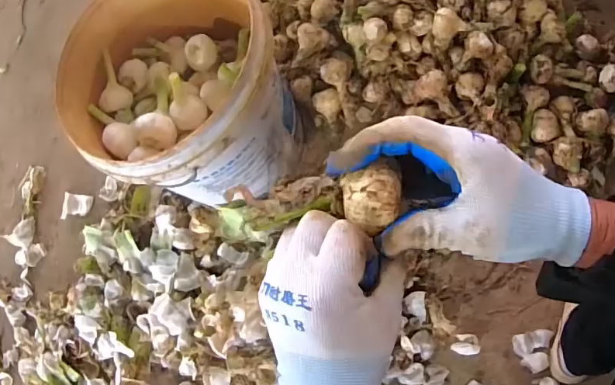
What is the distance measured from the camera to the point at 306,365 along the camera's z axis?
27.7cm

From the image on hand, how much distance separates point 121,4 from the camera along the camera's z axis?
26.46 inches

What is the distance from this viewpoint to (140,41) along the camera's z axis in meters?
0.751

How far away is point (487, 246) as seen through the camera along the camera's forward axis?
0.273m

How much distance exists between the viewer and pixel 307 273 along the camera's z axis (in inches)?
10.77

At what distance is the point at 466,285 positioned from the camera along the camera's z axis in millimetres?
802

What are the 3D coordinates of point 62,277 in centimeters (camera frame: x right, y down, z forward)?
(-57.3, 20.9, 100.3)

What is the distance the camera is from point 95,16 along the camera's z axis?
64.3 centimetres

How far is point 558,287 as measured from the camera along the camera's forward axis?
332 mm

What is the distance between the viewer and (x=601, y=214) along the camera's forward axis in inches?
10.68

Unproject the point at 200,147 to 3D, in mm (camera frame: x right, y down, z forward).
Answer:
(-126, -50, 555)
